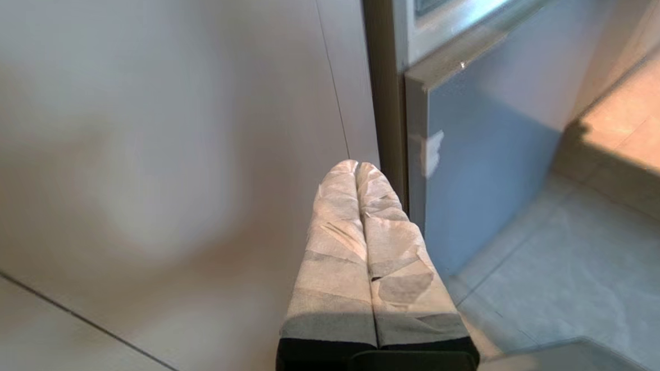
(1) Is point (290, 157) located more distant from the camera compared to point (126, 271)? Reply YES or NO.
Solution: YES
(2) what is distance of point (560, 186) to the camera
Report lengths in inches. Just the number.
Solution: 51.2
(3) Which object has the greater depth, point (535, 33) or point (479, 275)?
Solution: point (479, 275)
(4) Depth comparison between point (436, 172) and point (108, 60): which is farther?
Solution: point (436, 172)
(5) In three-dimensional space, how far apart are point (436, 172) and point (479, 275)? Report lengths in inches. Just the number.
Solution: 23.9
(6) From point (535, 33), how far is point (560, 186)? Report lengths in inches. Just the number.
Solution: 32.8
